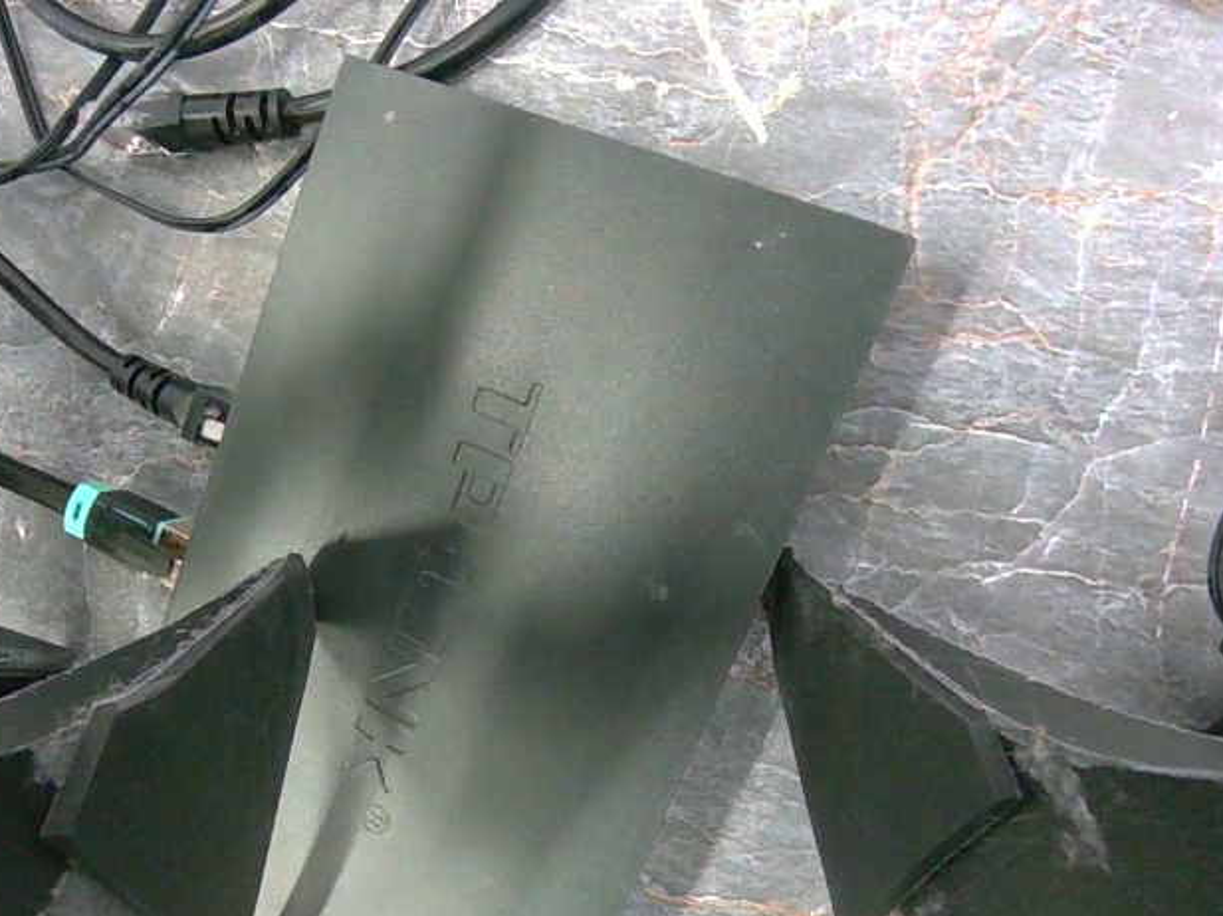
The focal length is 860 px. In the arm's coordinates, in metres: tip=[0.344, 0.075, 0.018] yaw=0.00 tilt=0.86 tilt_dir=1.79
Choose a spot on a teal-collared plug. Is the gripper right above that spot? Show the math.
Teal-collared plug: at (127, 526)
Spot straight below the gripper: (543, 575)
Gap right in the picture ≈ -0.088 m
Gap up in the picture ≈ 0.006 m
Picture right, in the arm's axes = (cos(yaw), sin(yaw)) = (cos(0.00), sin(0.00)) = (1.000, 0.000)
Picture up, in the arm's axes = (-sin(yaw), cos(yaw)) = (0.000, 1.000)
Move = gap right × picture right + gap up × picture up = -0.088 × (1.000, 0.000) + 0.006 × (0.000, 1.000) = (-0.088, 0.006) m
Goal = tip + move = (0.344, 0.075) + (-0.088, 0.006) = (0.256, 0.081) m
Distance to move = √((-0.088)² + 0.006²) = 0.088 m
Lined up (within 0.02 m)? 0.088 ≥ 0.02, so no
